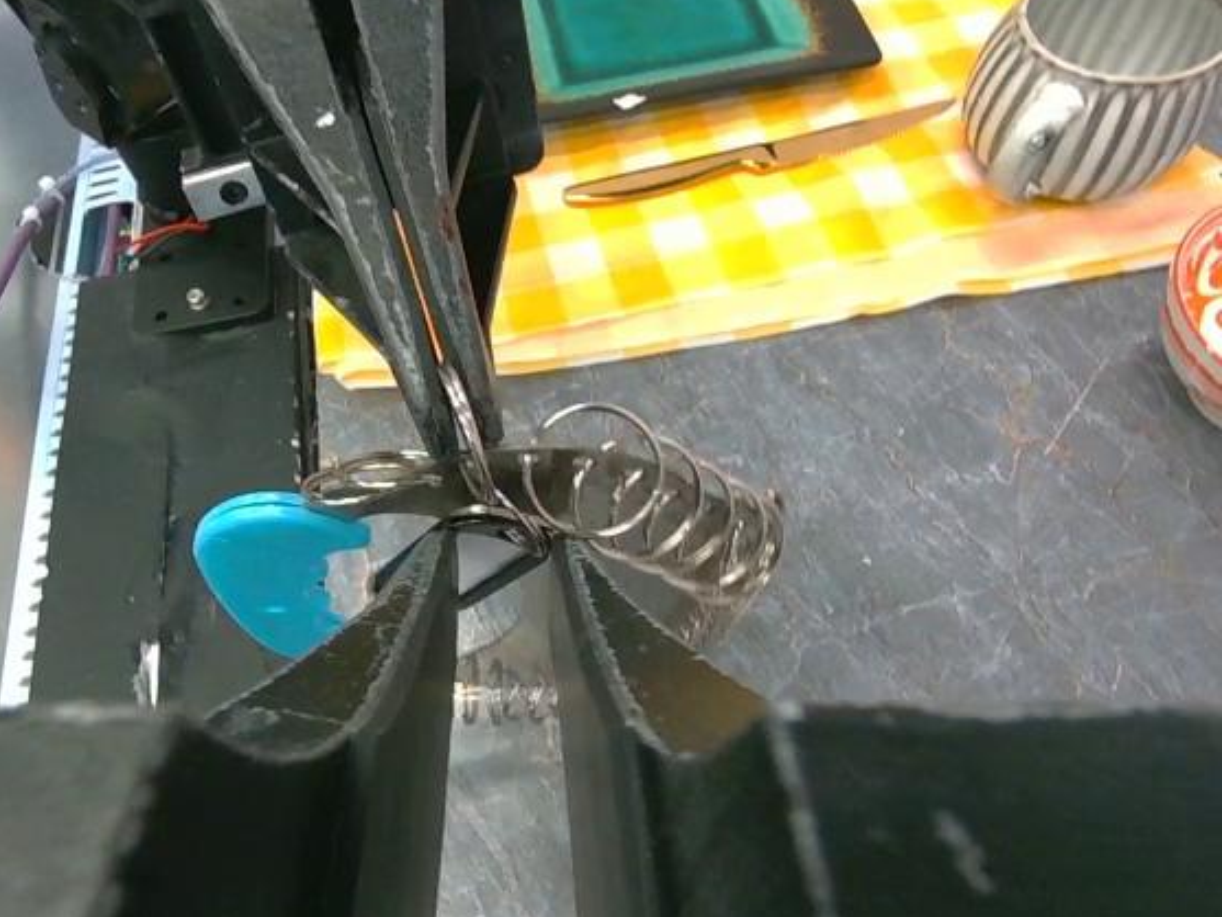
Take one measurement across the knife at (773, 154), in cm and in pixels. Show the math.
True size ~ 19.9 cm
Edge pixels: (567, 202), (933, 118)
Size in pixels = sqrt((933 - 567)**2 + (202 - 118)**2) = 376 px
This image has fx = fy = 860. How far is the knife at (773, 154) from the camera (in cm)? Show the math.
Distance = focal length * true size / size in pixels = 860 * 19.9 / 376 = 45.5 cm
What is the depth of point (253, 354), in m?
0.419
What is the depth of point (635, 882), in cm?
6.8
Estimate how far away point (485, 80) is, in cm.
17.2
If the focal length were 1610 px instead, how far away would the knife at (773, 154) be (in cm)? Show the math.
Distance = focal length * true size / size in pixels = 1610 * 19.9 / 376 = 85.2 cm
